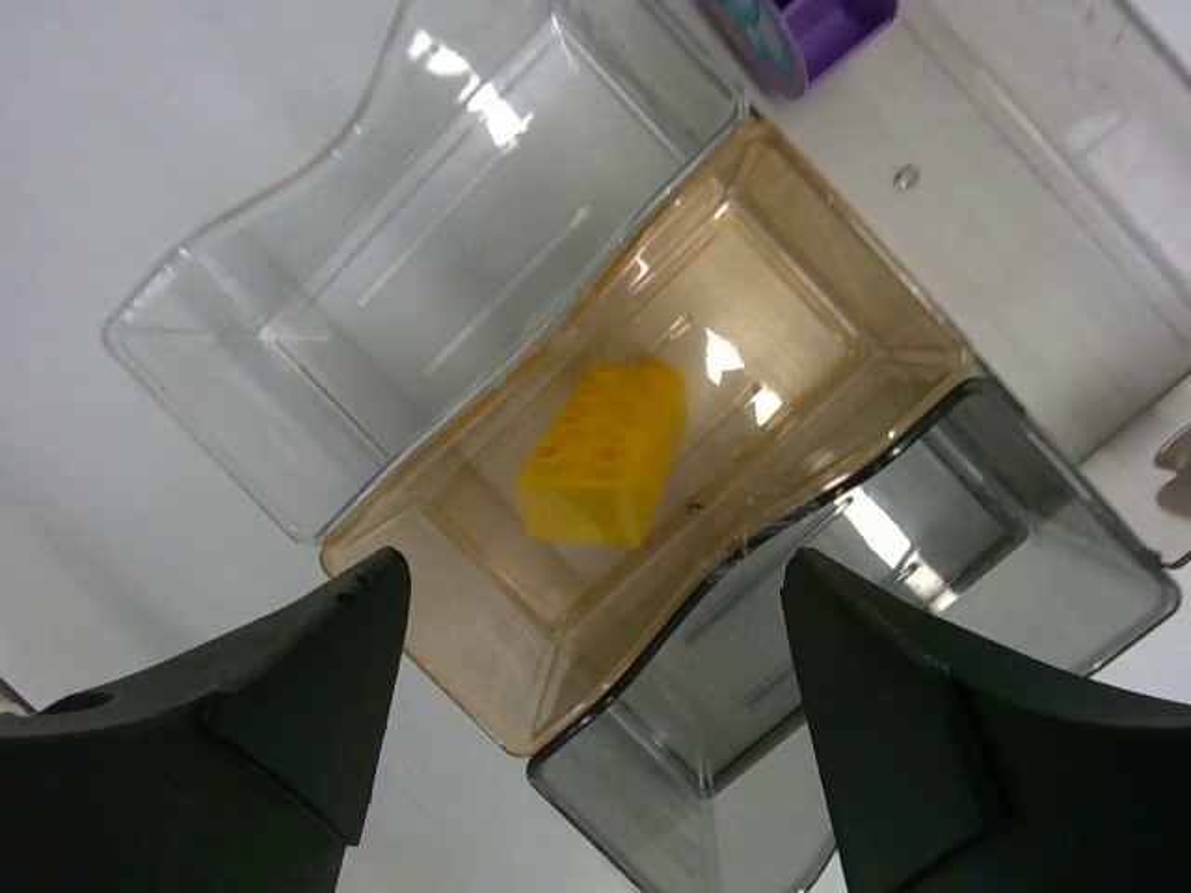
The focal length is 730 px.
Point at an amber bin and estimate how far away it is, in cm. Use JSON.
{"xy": [808, 345], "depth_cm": 23.7}
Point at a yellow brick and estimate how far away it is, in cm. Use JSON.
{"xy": [592, 479], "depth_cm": 18.0}
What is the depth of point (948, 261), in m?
0.23
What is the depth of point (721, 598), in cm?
25.2
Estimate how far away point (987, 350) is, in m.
0.23
